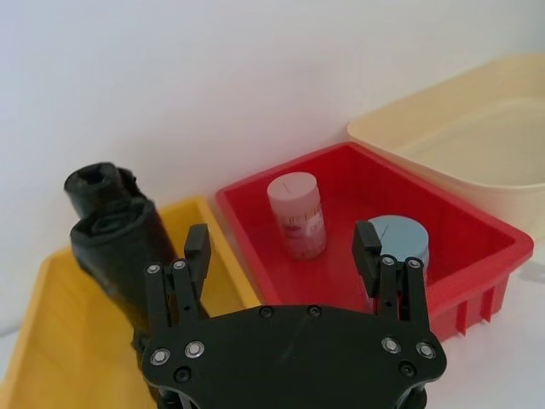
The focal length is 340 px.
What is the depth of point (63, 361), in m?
0.294
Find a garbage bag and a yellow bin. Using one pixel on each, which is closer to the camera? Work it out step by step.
Garbage bag: at (119, 256), depth ~ 17.5 cm
Yellow bin: at (52, 289), depth ~ 33.1 cm
Compare the depths: 17.5 < 33.1
Closer: garbage bag
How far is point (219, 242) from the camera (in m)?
0.309
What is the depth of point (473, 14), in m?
0.503
